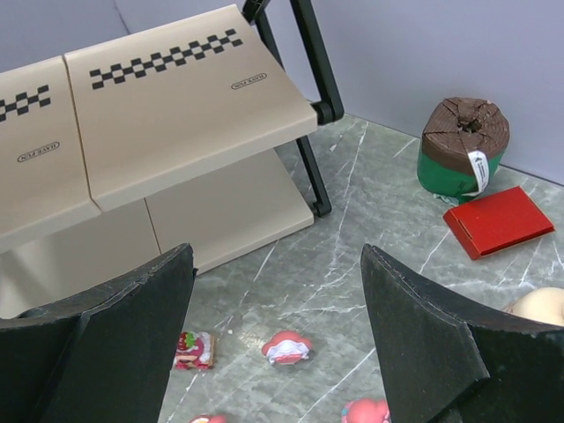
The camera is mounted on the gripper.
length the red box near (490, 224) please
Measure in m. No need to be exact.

0.13 m.

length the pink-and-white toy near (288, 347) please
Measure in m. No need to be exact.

0.06 m.

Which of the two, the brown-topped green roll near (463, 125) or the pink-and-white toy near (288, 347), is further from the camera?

The brown-topped green roll.

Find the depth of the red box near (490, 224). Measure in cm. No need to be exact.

51 cm.

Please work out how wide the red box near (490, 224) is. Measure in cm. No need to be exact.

8 cm.

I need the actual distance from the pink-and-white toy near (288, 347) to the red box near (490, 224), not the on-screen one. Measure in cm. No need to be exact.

35 cm.

